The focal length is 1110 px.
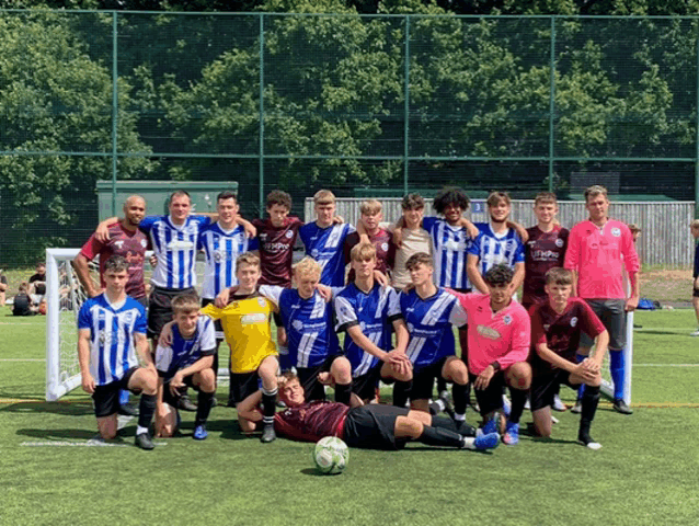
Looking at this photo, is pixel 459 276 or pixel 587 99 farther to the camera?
pixel 587 99

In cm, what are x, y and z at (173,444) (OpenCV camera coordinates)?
(-121, 125, 764)

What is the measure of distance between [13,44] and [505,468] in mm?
17163

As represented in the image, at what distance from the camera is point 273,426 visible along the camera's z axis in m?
7.81

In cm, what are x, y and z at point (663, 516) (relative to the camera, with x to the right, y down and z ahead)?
(166, 134, 586)

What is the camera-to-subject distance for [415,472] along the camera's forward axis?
6.76 meters

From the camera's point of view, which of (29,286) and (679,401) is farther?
(29,286)

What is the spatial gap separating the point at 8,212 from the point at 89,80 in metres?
2.92

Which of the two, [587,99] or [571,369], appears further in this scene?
[587,99]

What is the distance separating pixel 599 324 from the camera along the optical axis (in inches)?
313

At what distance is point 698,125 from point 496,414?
1513 centimetres

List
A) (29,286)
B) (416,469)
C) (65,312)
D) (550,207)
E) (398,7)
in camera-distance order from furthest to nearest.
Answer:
(398,7)
(29,286)
(65,312)
(550,207)
(416,469)

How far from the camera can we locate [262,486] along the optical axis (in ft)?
21.1

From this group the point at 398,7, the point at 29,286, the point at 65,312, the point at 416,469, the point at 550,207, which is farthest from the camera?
the point at 398,7

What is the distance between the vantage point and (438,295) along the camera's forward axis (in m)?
8.12

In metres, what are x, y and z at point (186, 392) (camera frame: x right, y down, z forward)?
(-1.34, 1.07, 9.14)

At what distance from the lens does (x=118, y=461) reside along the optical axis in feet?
23.3

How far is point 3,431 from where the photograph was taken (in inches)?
318

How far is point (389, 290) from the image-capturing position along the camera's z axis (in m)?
8.21

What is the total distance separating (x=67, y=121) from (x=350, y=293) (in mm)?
14095

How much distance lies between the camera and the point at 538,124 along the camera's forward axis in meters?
21.6

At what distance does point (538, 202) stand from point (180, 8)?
76.9 ft

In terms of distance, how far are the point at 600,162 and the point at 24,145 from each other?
36.4 ft
